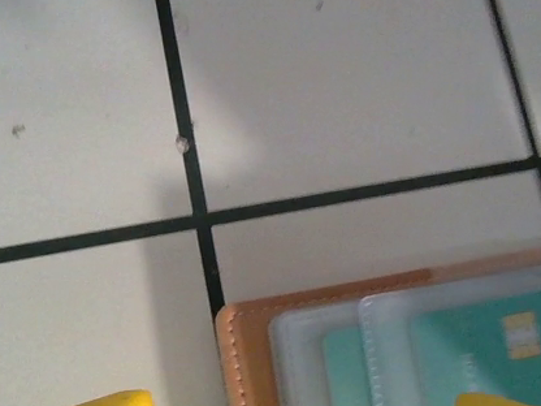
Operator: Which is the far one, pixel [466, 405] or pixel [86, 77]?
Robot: pixel [86, 77]
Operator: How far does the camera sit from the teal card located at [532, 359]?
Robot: 12.6 cm
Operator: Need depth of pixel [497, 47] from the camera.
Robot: 15.6 cm
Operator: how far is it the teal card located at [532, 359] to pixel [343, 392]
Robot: 4.9 cm
